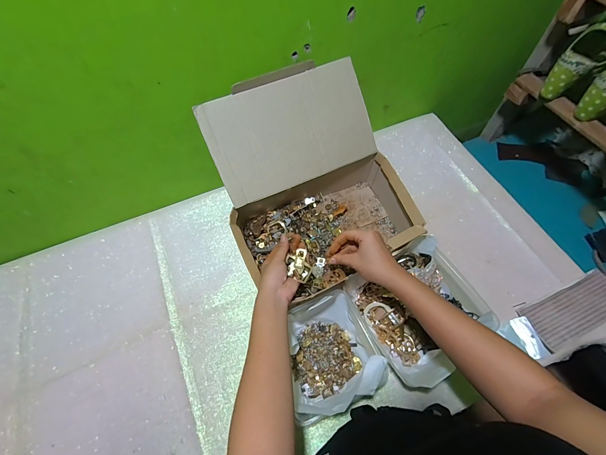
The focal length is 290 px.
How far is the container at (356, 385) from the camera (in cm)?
48.1
